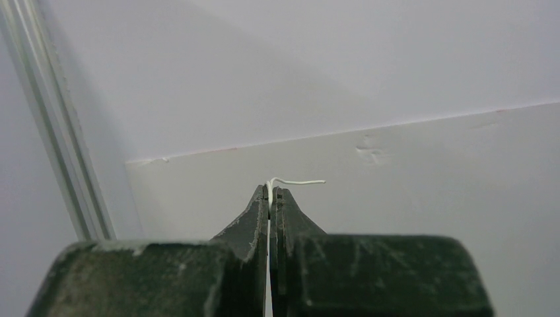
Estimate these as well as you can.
The spot at pixel column 280, row 126 — depth? (in centimeters) Return JSON.

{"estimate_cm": 33.4}

Figure out whether the spot at pixel column 178, row 129 or the spot at pixel column 431, row 82 is nearer the camera. Return JSON.

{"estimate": "spot at pixel column 431, row 82"}

If I'm looking through this camera, how far away is the spot at pixel column 137, row 224? (in centimeters) Return JSON.

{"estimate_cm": 38.6}

The spot at pixel column 326, row 150 — depth? (in centimeters) Return JSON.

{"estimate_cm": 33.2}

Please tell me the depth of the spot at pixel column 531, row 37 as seen from the camera. (in centimeters) Return JSON.

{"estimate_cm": 27.9}

From this vantage point, how far off is the spot at pixel column 57, row 174? (in centimeters) Return JSON.

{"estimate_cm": 35.2}

